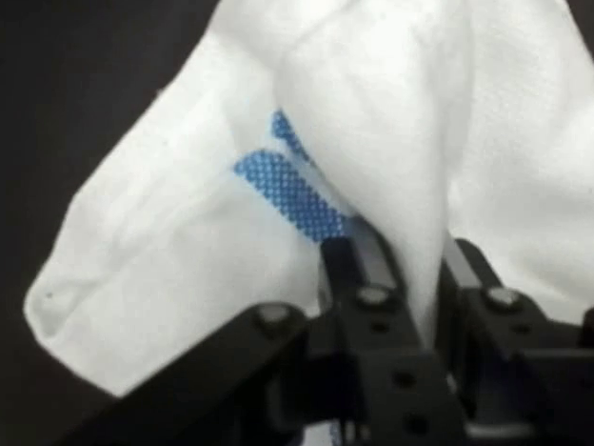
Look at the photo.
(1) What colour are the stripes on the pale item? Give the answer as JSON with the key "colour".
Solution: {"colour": "blue"}
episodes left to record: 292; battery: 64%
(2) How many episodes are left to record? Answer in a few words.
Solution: 292 episodes
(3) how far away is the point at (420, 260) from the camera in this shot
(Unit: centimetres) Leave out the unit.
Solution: 14.8
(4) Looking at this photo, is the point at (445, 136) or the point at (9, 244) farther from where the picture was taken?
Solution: point at (9, 244)
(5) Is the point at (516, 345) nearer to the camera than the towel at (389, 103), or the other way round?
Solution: point at (516, 345)
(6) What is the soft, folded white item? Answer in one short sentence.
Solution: It is a piece of cloth, probably a towel.
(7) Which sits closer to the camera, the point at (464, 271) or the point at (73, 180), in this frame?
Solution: point at (464, 271)
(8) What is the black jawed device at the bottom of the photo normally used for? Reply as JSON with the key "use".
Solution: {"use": "gripping and holding objects"}
